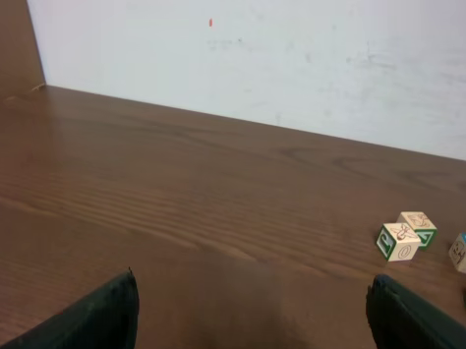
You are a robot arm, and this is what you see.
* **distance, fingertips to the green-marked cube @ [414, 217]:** 32.7 cm
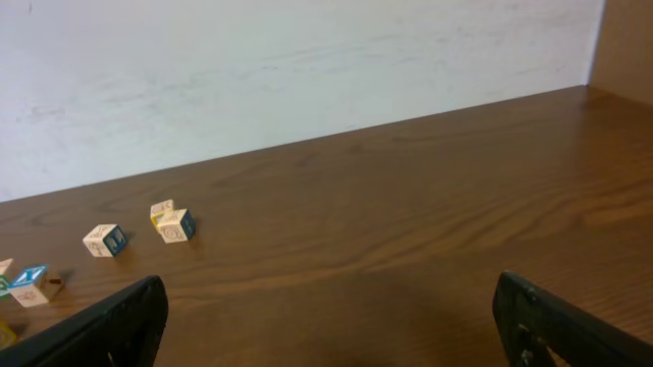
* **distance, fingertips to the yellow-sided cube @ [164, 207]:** 39.8 cm
